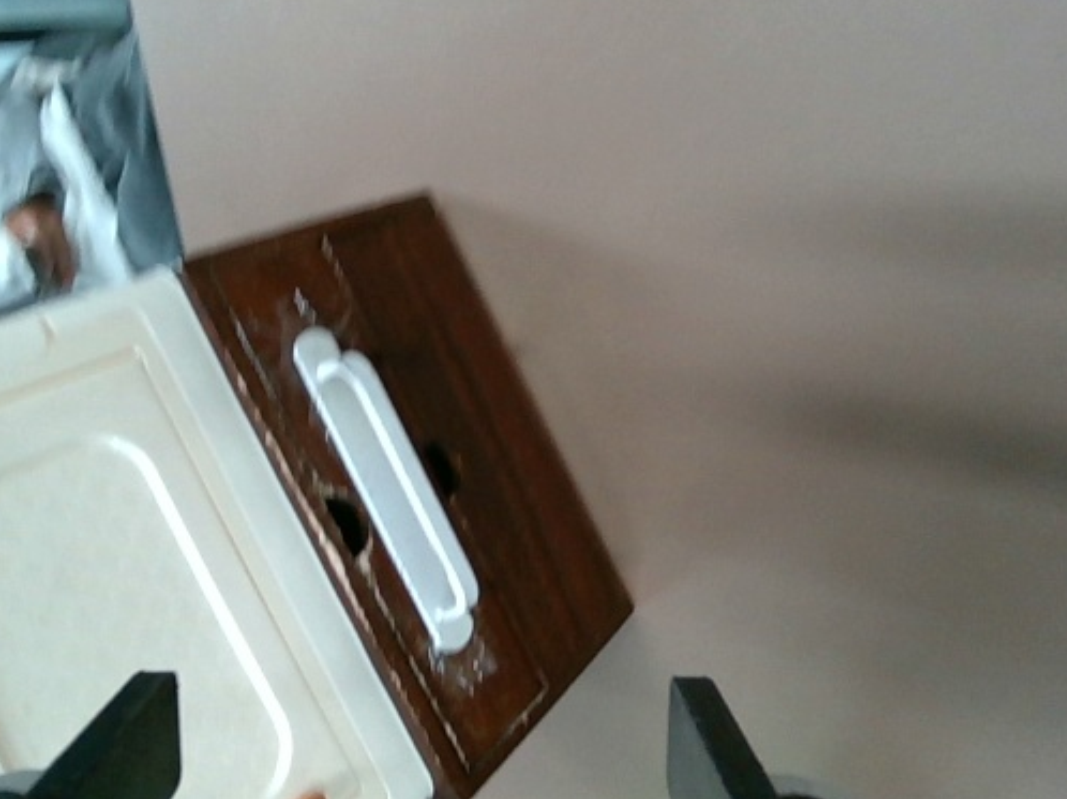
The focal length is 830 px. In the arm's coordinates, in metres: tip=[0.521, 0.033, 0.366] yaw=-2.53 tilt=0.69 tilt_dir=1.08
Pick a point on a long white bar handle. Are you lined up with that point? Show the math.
Long white bar handle: pixel (341, 382)
Going straight down, the gripper lands at: (868, 227)
Gap right in the picture ≈ -0.239 m
Gap up in the picture ≈ -0.096 m
Picture right, in the arm's axes = (cos(yaw), sin(yaw)) = (cos(-2.53), sin(-2.53)) = (-0.819, -0.574)
Picture up, in the arm's axes = (-sin(yaw), cos(yaw)) = (0.574, -0.819)
Move = gap right * picture right + gap up * picture up = -0.239 * (-0.819, -0.574) + (-0.096) * (0.574, -0.819) = (0.141, 0.216) m
Target = tip + move = (0.521, 0.033) + (0.141, 0.216) = (0.662, 0.249) m
Length of the move = sqrt(0.141^2 + 0.216^2) = 0.258 m
Lined up (within 0.02 m)? 0.258 >= 0.02, so no
